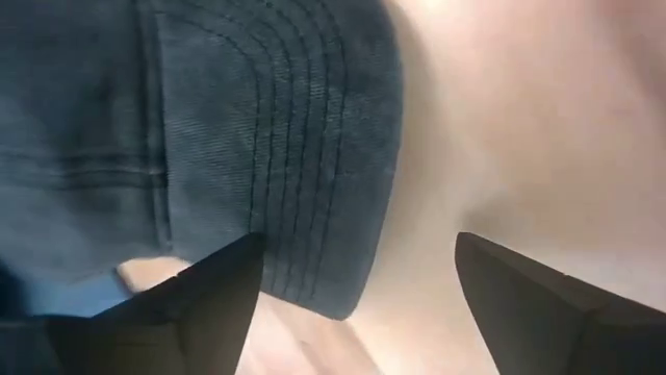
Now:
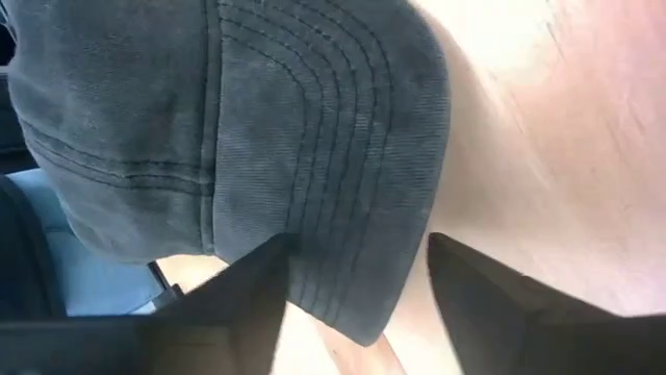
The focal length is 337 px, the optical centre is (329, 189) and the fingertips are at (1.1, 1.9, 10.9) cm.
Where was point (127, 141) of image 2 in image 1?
[60, 135]
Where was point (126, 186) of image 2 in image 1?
[64, 187]
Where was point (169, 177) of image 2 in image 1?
[114, 171]
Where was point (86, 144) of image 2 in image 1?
[10, 143]
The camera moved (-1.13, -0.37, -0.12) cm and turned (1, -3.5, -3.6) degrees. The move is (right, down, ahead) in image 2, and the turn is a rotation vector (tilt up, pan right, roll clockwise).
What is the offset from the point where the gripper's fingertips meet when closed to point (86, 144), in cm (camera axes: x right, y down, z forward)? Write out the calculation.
In image 1: (10, 143)
Lens distortion: small
With the camera's turn undone = (10, 143) rotated by (-1, 3.5, 3.6) degrees = (51, 133)
Disparity in x = 51 - 86 = -35 px
Pixels from centre = 51 - 329 = -278 px
Depth = (focal length * move right - pixels from centre * move ahead) / disparity = (337 * (-1.13) - (-278) * (-0.12)) / (-35) = (-380.81 - 33.36) / (-35) = -414.17 / (-35) = 11.8 cm
Right of the camera = (x - centre x) * depth / focal length = (86 - 329) * 11.8 / 337 = -8.5 cm
Down from the camera = (y - centre y) * depth / focal length = (144 - 189) * 11.8 / 337 = -1.6 cm
Offset = (right, down, depth) - fingertips = (-8.5, -1.6, 11.8) - (1.1, 1.9, 10.9) = (-9.6, -3.5, 0.9) cm
Would the fingertips close on that exact spot? no
